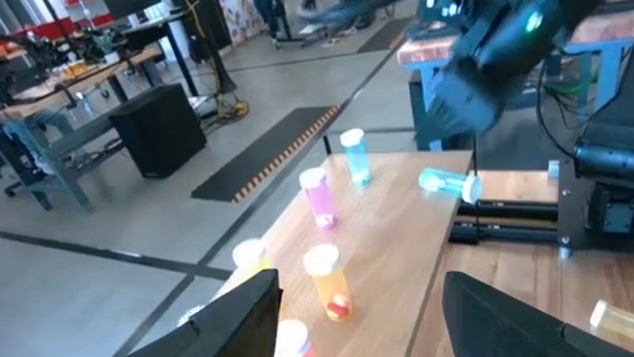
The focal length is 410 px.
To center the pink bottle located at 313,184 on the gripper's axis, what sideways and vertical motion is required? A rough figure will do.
Left by 3 centimeters, down by 5 centimeters
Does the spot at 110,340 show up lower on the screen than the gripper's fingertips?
Yes
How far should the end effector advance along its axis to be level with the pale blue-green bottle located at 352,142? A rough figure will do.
37 centimeters
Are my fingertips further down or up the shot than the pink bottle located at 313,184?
Down
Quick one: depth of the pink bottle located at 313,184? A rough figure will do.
41 centimeters
